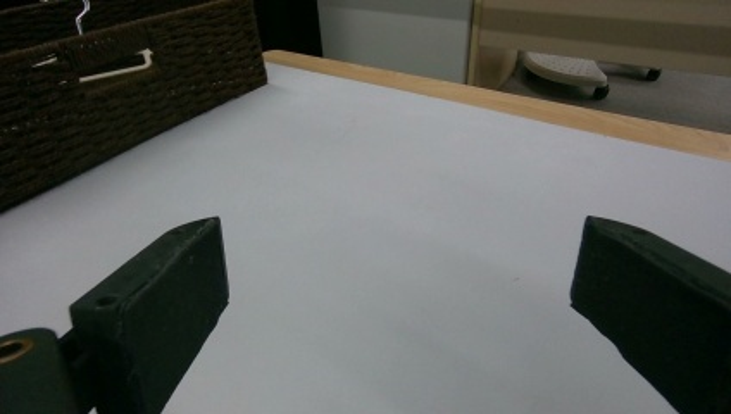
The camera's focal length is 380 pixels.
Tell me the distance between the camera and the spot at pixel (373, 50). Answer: 64.9 inches.
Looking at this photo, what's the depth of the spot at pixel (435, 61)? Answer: 60.4 inches.
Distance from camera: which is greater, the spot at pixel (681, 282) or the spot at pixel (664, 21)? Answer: The spot at pixel (664, 21).
